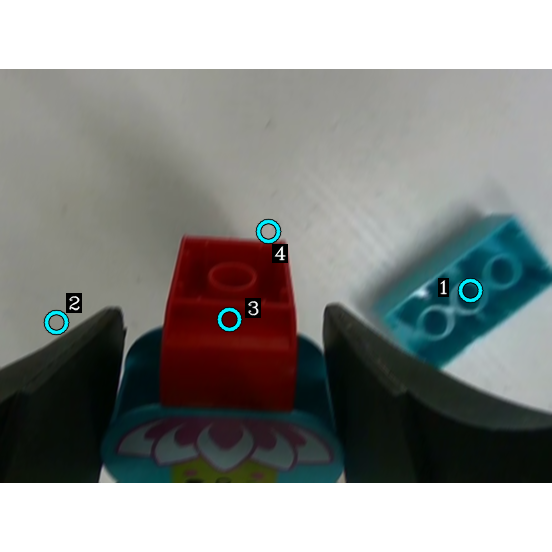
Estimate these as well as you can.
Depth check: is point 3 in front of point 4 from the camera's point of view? yes
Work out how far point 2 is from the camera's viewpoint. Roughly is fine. Approximately 0.21 metres.
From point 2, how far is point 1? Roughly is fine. approx 0.17 metres
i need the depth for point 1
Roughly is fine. That's 0.20 metres.
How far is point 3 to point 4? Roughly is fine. I'd say 0.10 metres.
